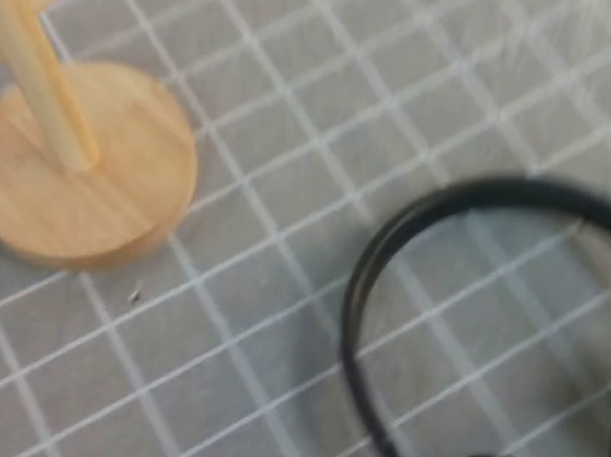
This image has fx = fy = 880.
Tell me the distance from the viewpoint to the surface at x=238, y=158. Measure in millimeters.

Roughly 460 mm from the viewpoint.

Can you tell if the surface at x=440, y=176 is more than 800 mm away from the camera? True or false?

False

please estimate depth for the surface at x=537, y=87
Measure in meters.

0.474 m from the camera.

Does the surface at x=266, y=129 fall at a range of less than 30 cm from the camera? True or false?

False

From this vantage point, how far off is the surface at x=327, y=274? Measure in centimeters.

Depth: 42.7 cm.

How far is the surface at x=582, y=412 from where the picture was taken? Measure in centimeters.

It's 38.9 cm away.

